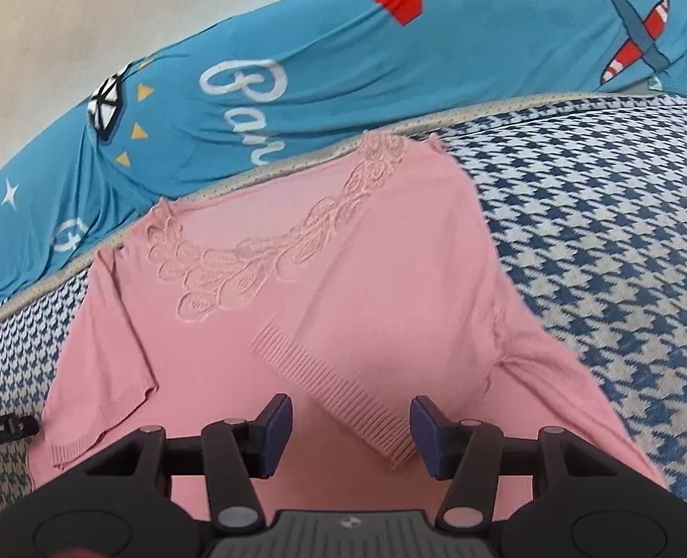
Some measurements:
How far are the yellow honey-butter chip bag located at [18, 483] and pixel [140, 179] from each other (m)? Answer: can't see any yellow honey-butter chip bag
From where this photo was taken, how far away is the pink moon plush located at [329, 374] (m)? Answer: no pink moon plush visible
Point to a sleeve, then give the depth in m. Answer: [336, 374], 0.204m
